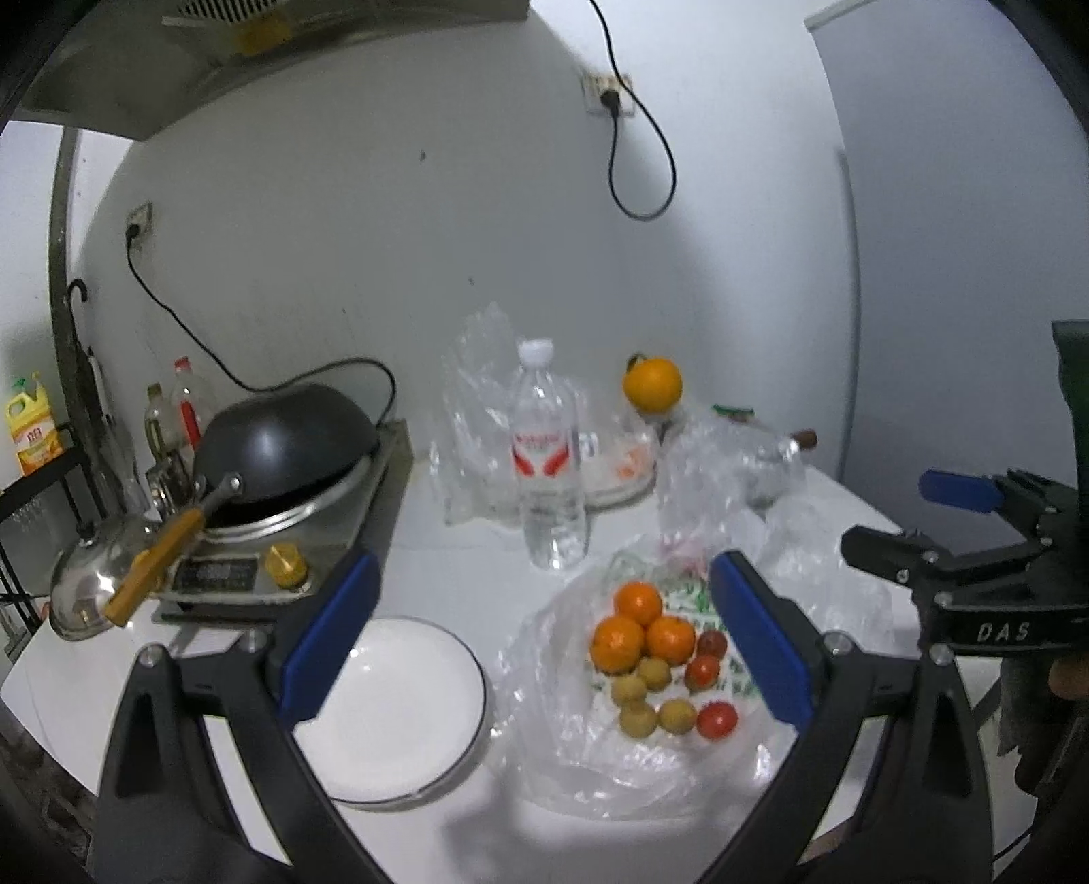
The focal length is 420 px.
Input: check: width of the larger orange < 20 cm?
Options: No | Yes
Output: Yes
Input: Who's farther from the camera here, the black wok or the empty white plate?
Options: the empty white plate | the black wok
Output: the black wok
Input: Estimate the camera's range to the larger orange.
Options: 62.8 cm | 117.0 cm | 33.7 cm
Output: 62.8 cm
